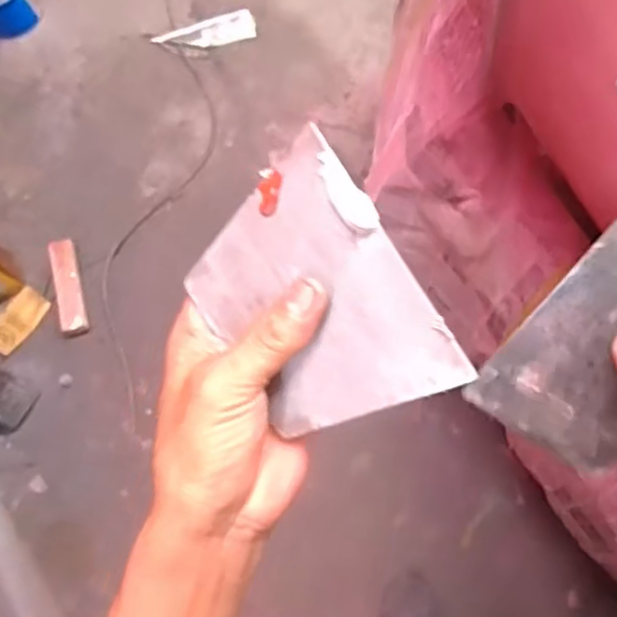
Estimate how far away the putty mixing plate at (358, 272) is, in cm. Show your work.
Edges: (302, 126), (468, 383)
True size: about 14.3 cm
Size in the image = sqrt((468 - 302)^2 + (383 - 126)^2) = 306 px
Focal length: about 670 px
Distance from the camera = focal length * true size / size in the image = 670 * 14.3 / 306 = 31.3 cm
